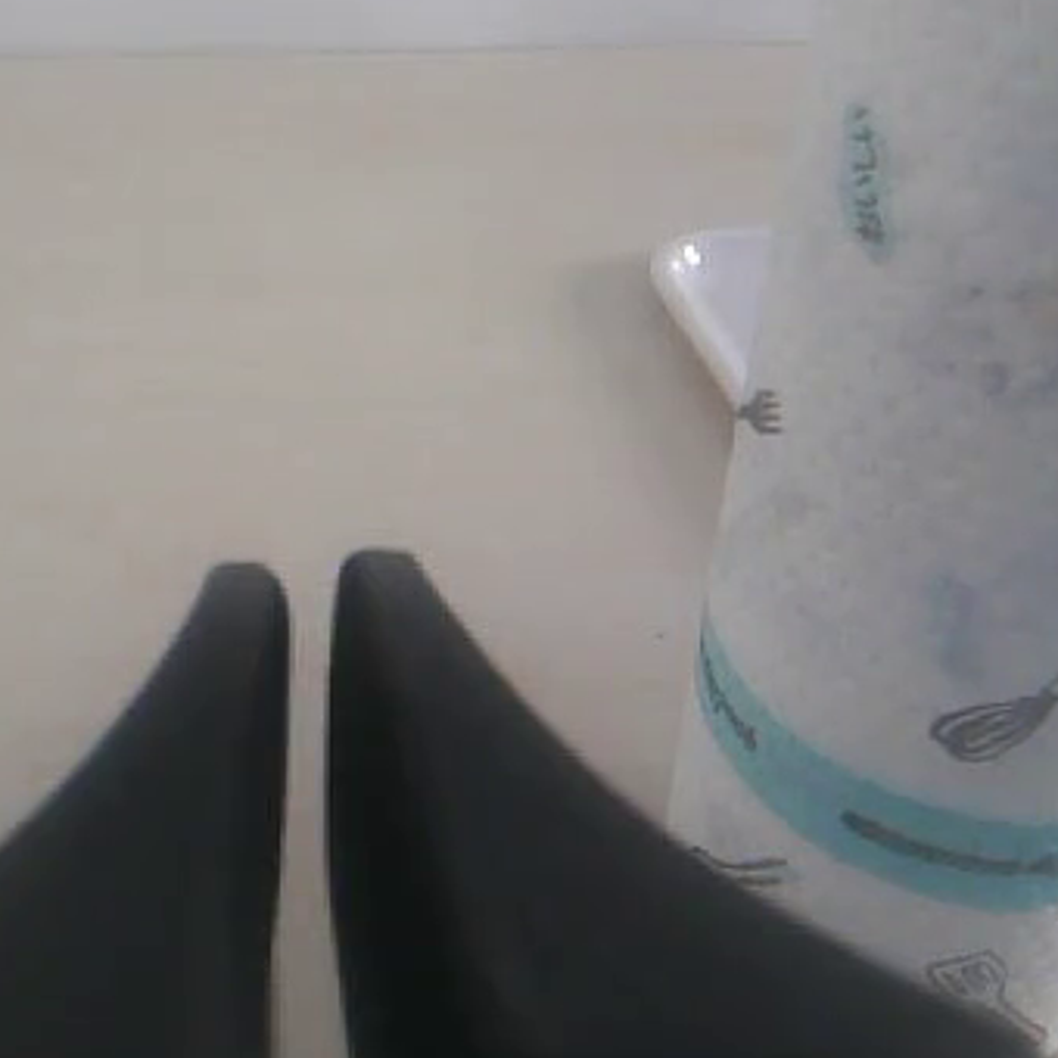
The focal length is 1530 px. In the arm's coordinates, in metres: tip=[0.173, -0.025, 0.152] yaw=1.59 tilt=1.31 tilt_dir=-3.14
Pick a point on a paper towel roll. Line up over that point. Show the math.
Paper towel roll: pixel (1012, 368)
Going straight down, the gripper lands: below the image
Offset right in the image ≈ 0.090 m
Offset up in the image ≈ 0.078 m
Image right, in the arm's axes = (cos(yaw), sin(yaw)) = (cos(1.59), sin(1.59)) = (-0.019, 1.000)
Image up, in the arm's axes = (-sin(yaw), cos(yaw)) = (-1.000, -0.019)
Move = offset right × image right + offset up × image up = 0.090 × (-0.019, 1.000) + 0.078 × (-1.000, -0.019) = (-0.080, 0.089) m
New position = tip + move = (0.173, -0.025) + (-0.080, 0.089) = (0.093, 0.064) m
Length of the move = √((-0.080)² + 0.089²) = 0.120 m
Lined up already (within 0.02 m)? 0.120 ≥ 0.02, so no
